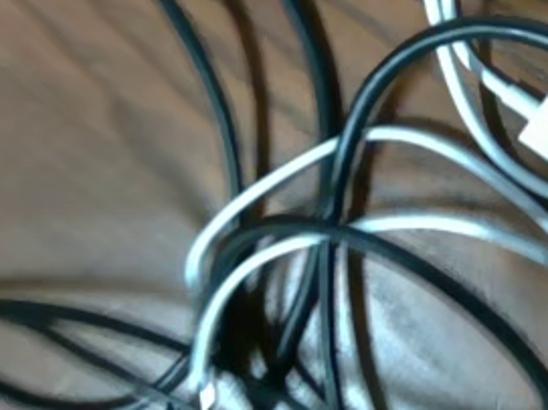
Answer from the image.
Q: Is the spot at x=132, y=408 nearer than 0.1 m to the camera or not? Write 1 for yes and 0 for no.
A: 0
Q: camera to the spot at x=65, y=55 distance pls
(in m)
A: 0.190
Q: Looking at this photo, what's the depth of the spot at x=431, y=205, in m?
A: 0.148
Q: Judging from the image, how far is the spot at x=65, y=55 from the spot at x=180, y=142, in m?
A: 0.042
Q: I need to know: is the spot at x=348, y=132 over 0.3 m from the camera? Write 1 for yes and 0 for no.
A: 0
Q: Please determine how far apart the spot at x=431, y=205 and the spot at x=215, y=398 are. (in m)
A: 0.079
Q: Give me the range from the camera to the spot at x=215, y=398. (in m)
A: 0.178
